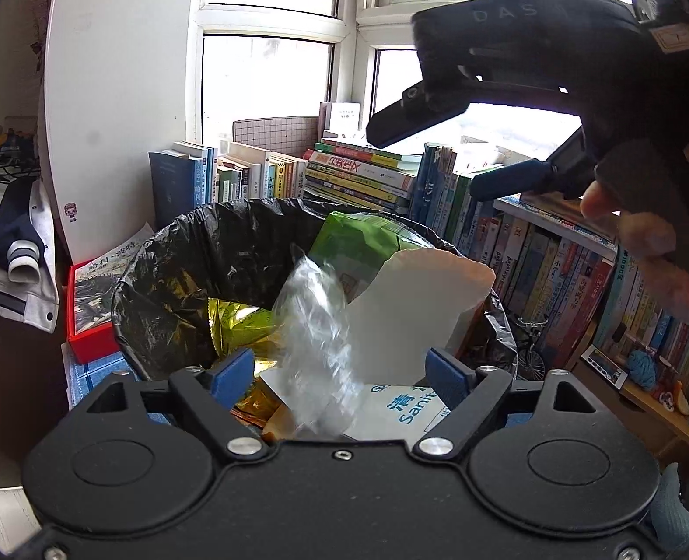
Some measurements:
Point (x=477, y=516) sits 1.6 in from the camera.
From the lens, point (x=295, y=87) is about 29.2 in away.
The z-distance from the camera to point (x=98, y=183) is 19.6 in.
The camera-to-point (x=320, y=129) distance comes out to 31.5 in.
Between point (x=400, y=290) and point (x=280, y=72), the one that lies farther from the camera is point (x=280, y=72).
